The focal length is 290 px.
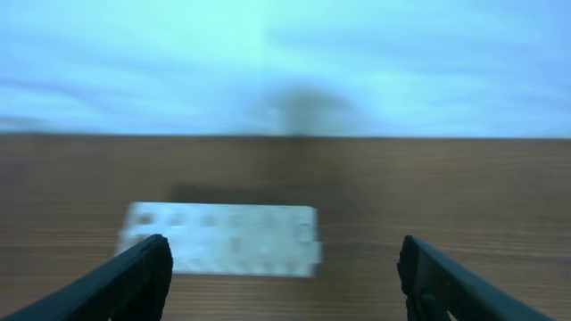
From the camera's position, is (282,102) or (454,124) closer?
(282,102)

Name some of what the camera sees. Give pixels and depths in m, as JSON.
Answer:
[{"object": "white rack", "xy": [223, 238], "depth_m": 0.270}]

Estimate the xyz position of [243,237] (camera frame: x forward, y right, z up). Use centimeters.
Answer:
(27.1, -3.9, -6.9)

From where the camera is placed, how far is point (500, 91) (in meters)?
0.352

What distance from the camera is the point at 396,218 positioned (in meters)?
0.371

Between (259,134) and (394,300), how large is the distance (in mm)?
279

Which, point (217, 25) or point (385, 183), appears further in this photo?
point (385, 183)

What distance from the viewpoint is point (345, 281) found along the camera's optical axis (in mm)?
334

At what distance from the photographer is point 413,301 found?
0.086m

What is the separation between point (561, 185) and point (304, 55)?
1.273 ft

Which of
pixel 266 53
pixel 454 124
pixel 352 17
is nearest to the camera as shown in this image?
pixel 352 17

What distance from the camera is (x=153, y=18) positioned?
0.915 feet

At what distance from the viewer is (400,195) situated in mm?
386

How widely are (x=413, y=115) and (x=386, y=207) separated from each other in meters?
0.131

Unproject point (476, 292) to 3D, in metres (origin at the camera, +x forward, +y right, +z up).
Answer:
(0.063, 0.042, -0.028)

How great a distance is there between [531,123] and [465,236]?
0.638 ft

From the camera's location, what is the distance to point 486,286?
65mm

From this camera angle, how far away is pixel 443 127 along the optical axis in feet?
1.363
